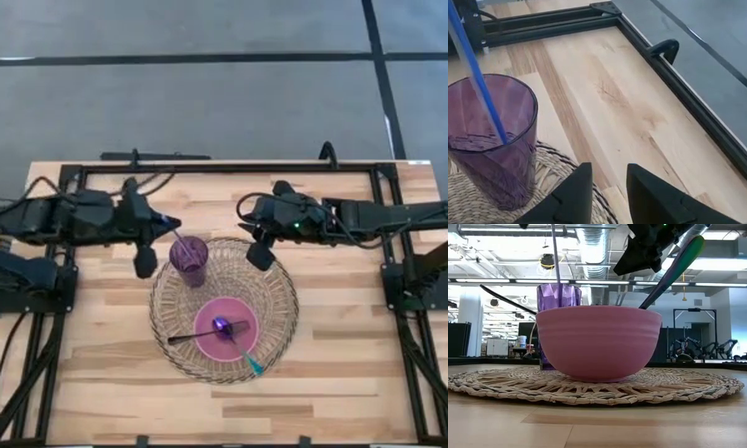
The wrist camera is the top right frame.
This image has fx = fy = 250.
the purple tumbler located at (487,136) along-axis offset from the fingertips: 15.2 centimetres
the purple tumbler located at (487,136) left/right of gripper: left
